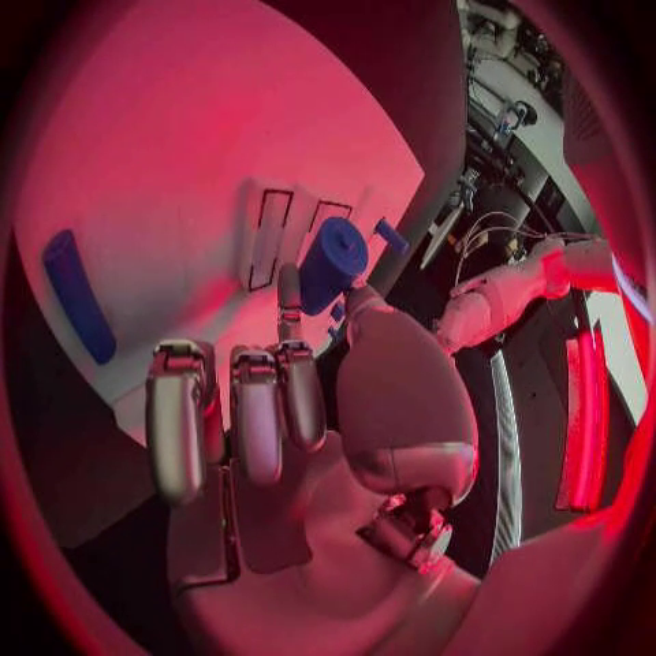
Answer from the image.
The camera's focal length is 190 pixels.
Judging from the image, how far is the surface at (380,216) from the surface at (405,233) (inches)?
approx. 7.4 inches
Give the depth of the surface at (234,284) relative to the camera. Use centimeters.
approx. 11.6 centimeters
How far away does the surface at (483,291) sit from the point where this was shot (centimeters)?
approx. 30.2 centimeters
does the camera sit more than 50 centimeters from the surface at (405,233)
nope
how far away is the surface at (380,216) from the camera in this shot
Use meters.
approx. 0.214 meters
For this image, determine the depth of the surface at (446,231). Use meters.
approx. 1.282 meters
